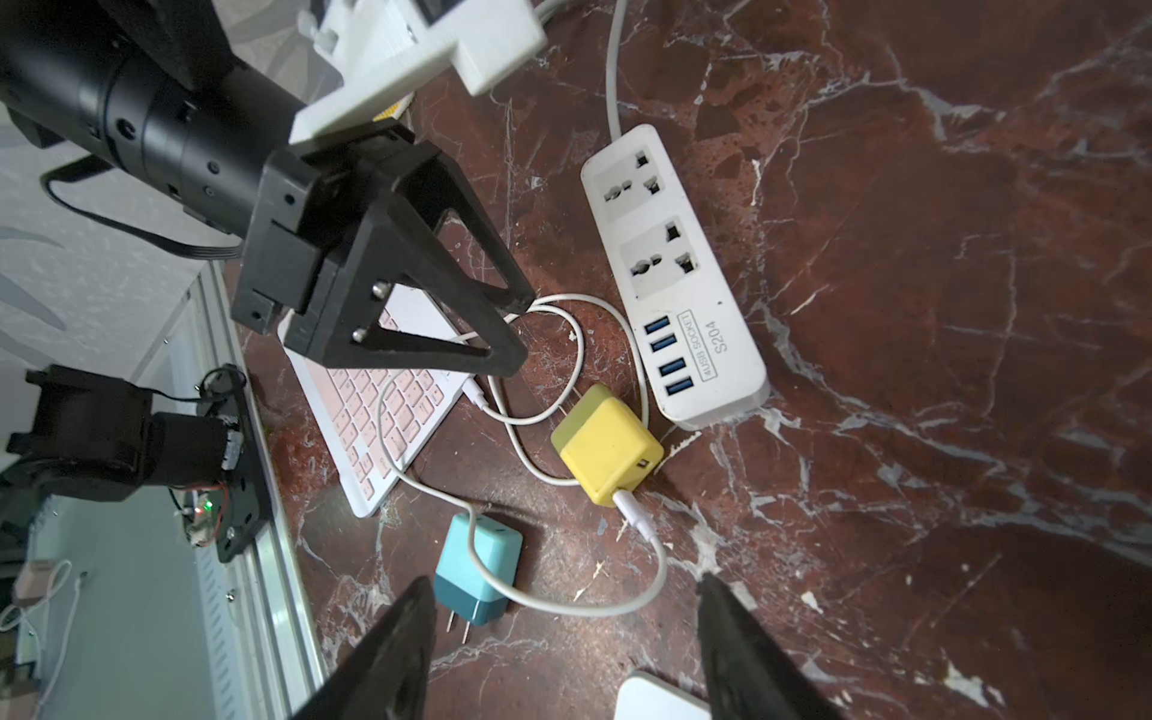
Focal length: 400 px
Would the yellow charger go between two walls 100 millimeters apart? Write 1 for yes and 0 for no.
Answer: 1
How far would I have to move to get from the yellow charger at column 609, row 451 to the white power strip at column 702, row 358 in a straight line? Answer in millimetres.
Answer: It's about 60 millimeters.
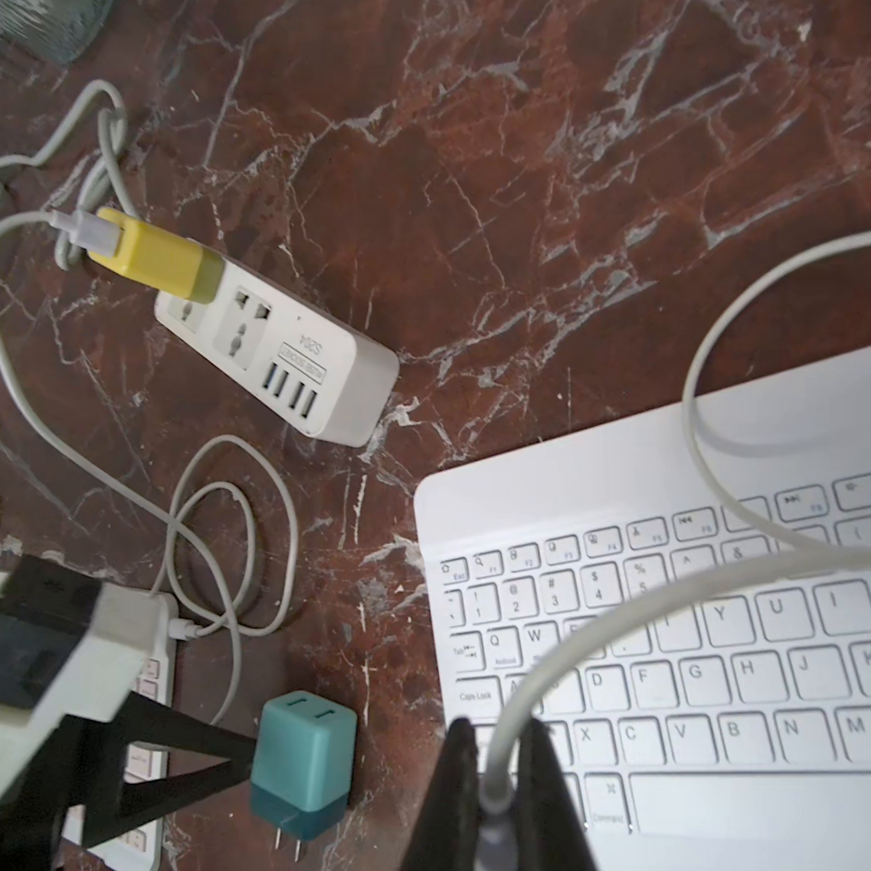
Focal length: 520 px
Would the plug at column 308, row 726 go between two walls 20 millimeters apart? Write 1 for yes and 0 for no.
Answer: 0
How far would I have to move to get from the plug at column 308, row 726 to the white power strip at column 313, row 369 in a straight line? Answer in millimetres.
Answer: It's about 149 millimeters.
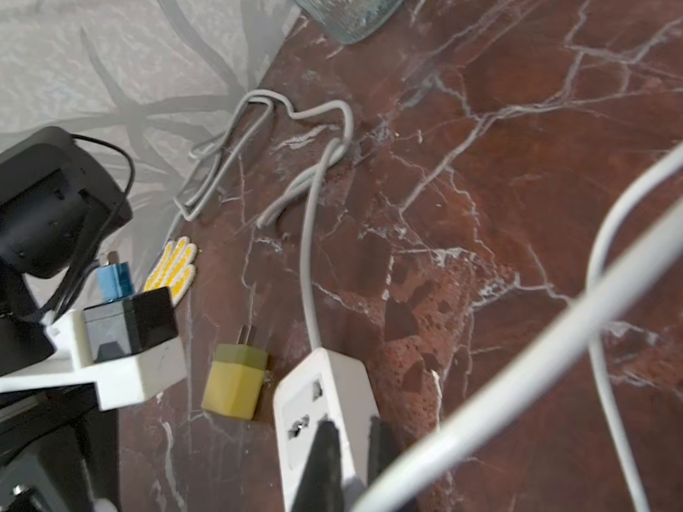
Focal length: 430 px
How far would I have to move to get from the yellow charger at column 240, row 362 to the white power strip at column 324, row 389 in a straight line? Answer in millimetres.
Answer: It's about 105 millimeters.
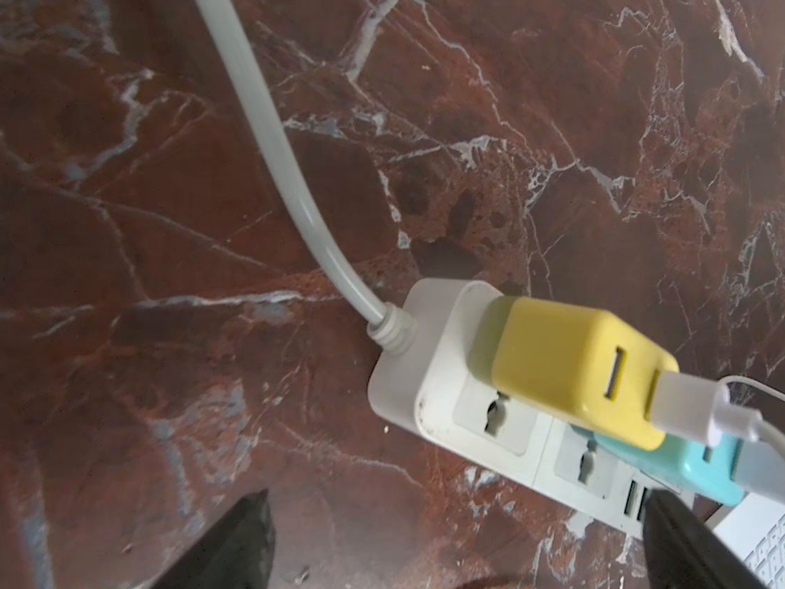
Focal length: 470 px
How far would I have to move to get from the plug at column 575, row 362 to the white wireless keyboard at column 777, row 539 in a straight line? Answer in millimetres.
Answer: It's about 316 millimeters.
